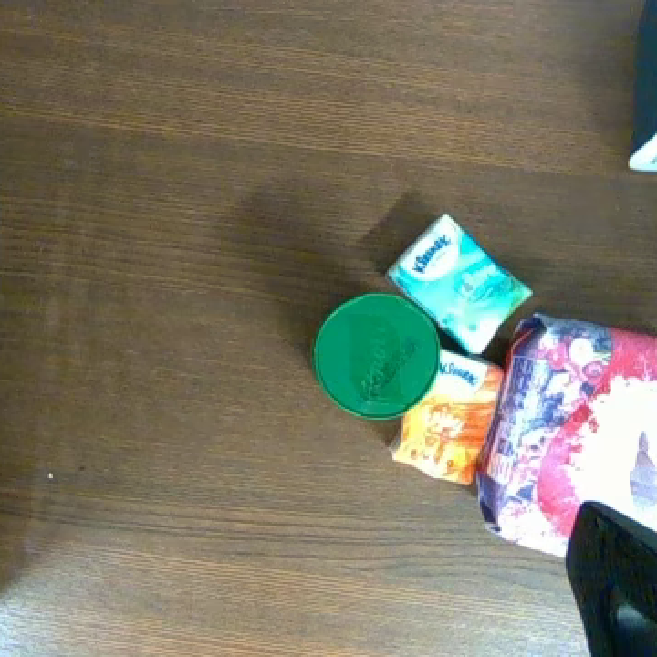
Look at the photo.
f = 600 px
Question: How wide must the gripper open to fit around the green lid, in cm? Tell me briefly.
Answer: Best guess: 6.5 cm.

